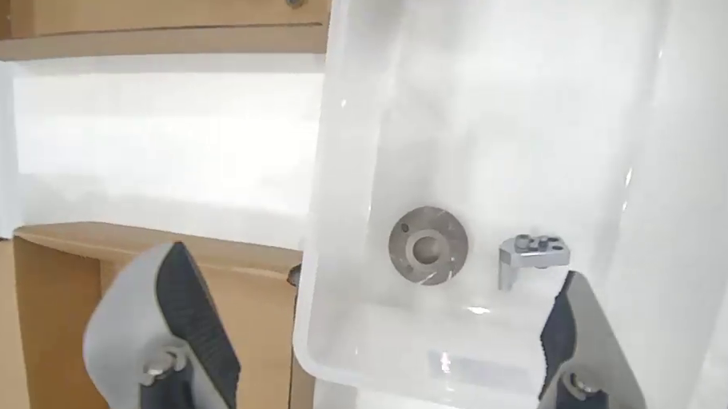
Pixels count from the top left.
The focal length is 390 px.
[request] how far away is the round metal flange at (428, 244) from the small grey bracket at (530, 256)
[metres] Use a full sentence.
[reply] The estimated distance from the round metal flange at (428, 244) to the small grey bracket at (530, 256) is 0.065 metres.
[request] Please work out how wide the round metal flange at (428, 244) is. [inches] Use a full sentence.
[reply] The round metal flange at (428, 244) has a width of 2.1 inches.
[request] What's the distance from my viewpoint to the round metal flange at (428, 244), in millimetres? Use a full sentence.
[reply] In this image, the depth of the round metal flange at (428, 244) is roughly 267 millimetres.
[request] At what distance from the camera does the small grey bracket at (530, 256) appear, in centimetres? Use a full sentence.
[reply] The small grey bracket at (530, 256) appears at a camera distance of 23.8 centimetres.
